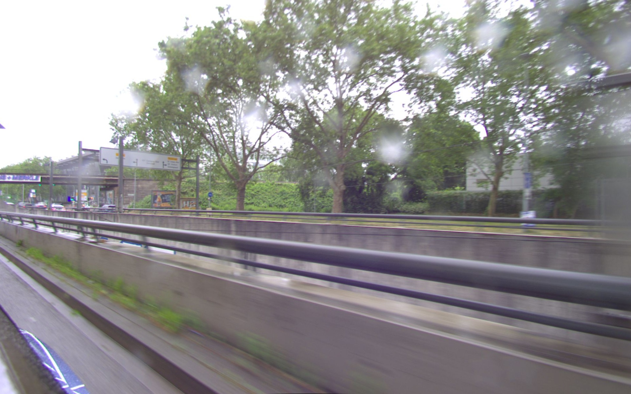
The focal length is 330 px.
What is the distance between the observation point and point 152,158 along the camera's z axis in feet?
128

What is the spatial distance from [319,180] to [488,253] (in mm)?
41736

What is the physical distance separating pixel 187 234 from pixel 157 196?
1539 inches

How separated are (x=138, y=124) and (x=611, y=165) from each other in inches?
1647

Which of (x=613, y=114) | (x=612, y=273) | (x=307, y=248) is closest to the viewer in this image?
(x=612, y=273)

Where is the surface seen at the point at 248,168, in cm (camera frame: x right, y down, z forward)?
(-800, -338, 4221)

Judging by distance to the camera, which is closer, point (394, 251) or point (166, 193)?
point (394, 251)

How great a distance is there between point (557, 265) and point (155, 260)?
70.3 feet

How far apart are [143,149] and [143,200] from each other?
51.2 feet

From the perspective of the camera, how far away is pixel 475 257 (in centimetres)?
882

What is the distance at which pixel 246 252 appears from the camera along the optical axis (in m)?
15.3

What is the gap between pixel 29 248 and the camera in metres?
9.29

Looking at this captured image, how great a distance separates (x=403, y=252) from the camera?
1022cm

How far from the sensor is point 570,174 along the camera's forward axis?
81.2 ft

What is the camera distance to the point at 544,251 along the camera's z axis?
7843 millimetres

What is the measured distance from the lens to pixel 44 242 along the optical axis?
8.04m

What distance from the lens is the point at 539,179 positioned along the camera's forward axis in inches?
1419

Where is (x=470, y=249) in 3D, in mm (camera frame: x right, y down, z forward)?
(4348, 1419, 8922)

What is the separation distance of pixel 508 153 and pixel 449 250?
36613 millimetres

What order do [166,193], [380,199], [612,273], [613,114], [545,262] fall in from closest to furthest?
[612,273]
[545,262]
[613,114]
[380,199]
[166,193]

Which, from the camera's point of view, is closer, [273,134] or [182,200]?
[273,134]

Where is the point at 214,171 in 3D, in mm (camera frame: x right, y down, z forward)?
(-14043, -3427, 47821)

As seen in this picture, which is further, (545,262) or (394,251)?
(394,251)
